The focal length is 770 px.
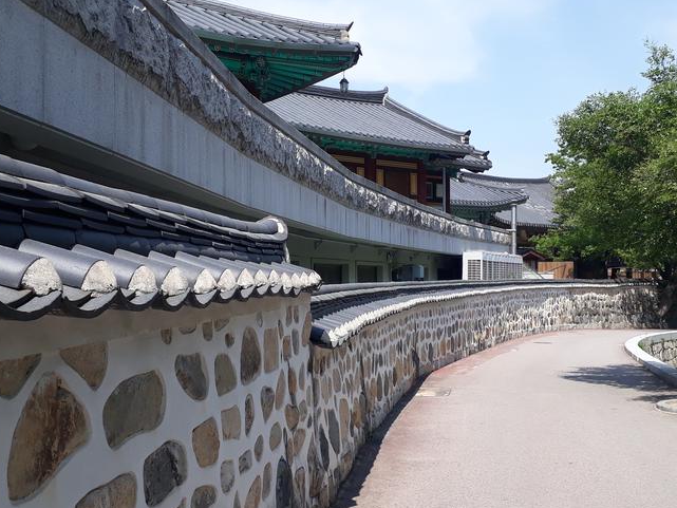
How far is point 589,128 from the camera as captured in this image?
48.5 ft

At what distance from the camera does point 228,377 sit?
415 centimetres

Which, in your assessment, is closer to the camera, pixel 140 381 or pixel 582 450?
pixel 140 381

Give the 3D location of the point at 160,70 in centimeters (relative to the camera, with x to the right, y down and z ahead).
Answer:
(-142, -146, 607)

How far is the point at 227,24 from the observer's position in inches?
474

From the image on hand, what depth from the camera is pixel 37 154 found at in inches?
203

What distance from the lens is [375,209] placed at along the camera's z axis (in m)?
17.0

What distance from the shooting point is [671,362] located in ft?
86.3

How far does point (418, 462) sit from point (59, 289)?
7.90 metres

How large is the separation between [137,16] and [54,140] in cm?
130

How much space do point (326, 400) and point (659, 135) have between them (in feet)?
30.1

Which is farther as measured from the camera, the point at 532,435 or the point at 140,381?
the point at 532,435

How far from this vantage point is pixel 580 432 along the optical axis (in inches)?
437

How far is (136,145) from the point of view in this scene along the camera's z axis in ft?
19.0

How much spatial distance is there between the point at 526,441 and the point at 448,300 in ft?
25.6

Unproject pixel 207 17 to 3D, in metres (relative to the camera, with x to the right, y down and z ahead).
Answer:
(-2.05, -3.71, 12.00)

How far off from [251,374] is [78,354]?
2.16 meters

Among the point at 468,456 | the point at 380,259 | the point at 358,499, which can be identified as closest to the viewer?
the point at 358,499

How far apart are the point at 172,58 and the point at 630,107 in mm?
10479

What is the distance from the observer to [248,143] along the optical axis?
29.3 ft

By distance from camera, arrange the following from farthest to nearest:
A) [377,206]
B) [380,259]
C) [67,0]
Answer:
[380,259] → [377,206] → [67,0]

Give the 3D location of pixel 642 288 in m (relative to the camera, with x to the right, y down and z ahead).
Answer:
(14.01, 1.60, 35.78)

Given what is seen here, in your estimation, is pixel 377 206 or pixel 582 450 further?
pixel 377 206
